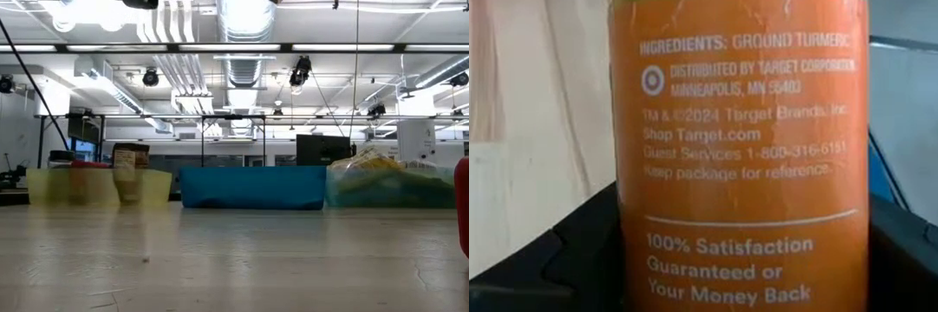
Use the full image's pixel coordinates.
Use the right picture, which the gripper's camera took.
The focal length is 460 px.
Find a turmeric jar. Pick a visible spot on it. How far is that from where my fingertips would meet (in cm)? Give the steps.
Where the fingertips would meet: pixel (735, 194), depth ≈ 10.9 cm
Turmeric jar: pixel (738, 106), depth ≈ 6.2 cm
Ahead = object depth - fingertip depth = 6.2 - 10.9 = -4.7 cm
Right of the fingertips ≈ -0.4 cm
Down from the fingertips ≈ -2.0 cm
Distance = √(ahead² + right² + down²) = √((-4.7)² + (-0.4)² + (-2.0)²) = 5.1 cm
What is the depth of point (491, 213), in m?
0.338
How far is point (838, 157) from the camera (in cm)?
6.6
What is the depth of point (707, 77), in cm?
6.3
